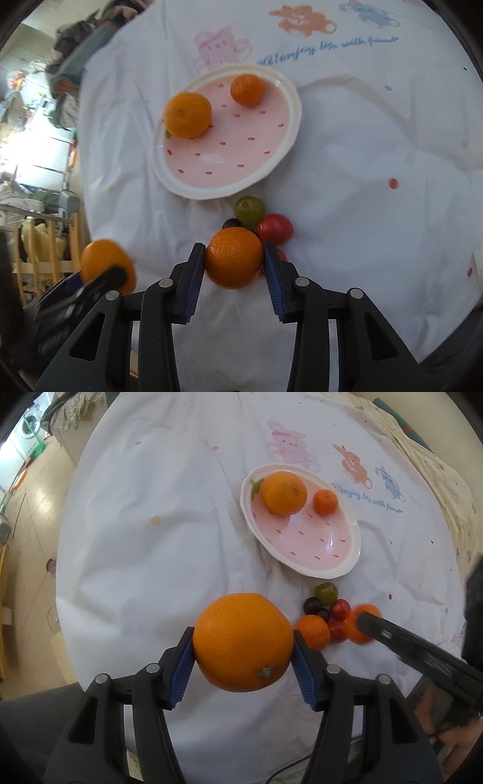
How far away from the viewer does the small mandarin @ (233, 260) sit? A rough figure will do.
about 11 centimetres
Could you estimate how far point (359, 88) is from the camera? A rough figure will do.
about 15 centimetres
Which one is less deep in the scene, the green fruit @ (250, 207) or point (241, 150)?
the green fruit @ (250, 207)
